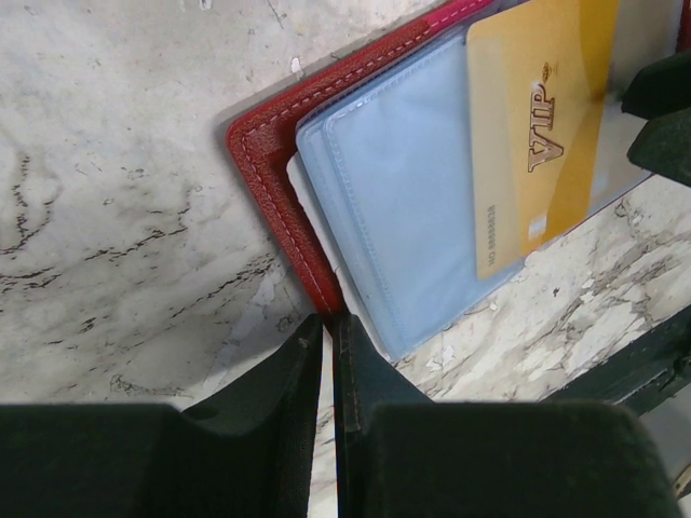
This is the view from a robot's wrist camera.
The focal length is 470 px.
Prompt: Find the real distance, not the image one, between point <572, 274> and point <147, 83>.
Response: 0.198 m

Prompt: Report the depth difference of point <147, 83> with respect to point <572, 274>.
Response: -0.124 m

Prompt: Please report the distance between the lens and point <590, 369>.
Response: 0.291 m

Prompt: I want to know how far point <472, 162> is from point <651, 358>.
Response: 0.299 m

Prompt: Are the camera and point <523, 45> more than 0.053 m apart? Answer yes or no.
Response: Yes

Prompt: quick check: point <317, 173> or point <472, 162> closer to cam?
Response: Point <317, 173>

